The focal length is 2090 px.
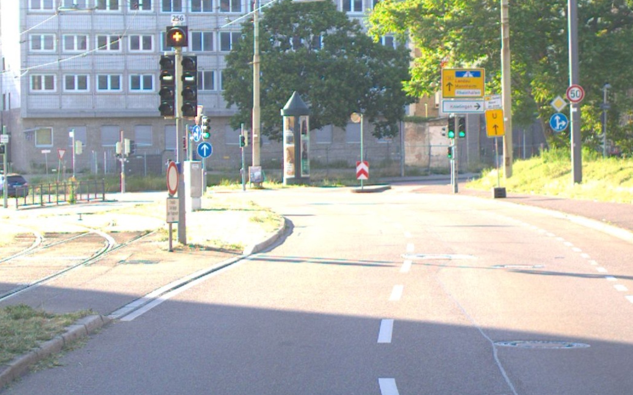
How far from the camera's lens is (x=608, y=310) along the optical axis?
24.3m

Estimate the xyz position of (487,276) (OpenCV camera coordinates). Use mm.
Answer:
(2499, 1152, 30686)

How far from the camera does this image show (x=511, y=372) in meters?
17.0

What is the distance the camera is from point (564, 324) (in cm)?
2227

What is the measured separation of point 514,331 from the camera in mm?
21073

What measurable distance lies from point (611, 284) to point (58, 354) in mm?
13619

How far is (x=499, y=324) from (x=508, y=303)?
3.12m

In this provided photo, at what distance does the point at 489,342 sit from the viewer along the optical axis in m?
19.4

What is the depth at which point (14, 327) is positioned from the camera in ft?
64.7

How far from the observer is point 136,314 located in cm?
2291

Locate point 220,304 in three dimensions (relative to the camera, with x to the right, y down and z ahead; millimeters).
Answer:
(-1127, 1249, 24581)

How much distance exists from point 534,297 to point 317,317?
14.5ft

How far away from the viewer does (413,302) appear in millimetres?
25444

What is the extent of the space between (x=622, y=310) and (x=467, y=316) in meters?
2.23

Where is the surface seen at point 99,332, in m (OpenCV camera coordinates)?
(-1.99, 1.23, 19.18)

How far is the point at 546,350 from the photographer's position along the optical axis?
18.9 m
